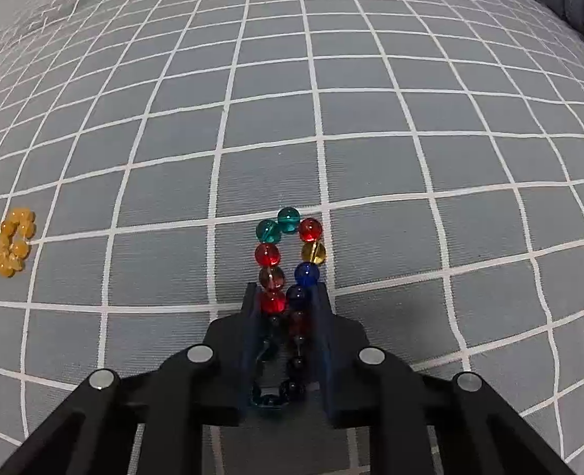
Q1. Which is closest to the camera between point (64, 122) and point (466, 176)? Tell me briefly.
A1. The nearer one is point (466, 176).

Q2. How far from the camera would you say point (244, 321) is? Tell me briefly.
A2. Roughly 0.095m from the viewpoint.

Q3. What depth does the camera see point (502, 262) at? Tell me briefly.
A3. 0.122m or so.

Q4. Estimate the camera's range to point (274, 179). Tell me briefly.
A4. It's roughly 0.143m from the lens.

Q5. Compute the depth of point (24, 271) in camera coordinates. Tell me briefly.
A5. 0.126m, roughly.

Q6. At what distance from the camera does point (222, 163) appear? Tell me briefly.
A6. It's 0.148m away.

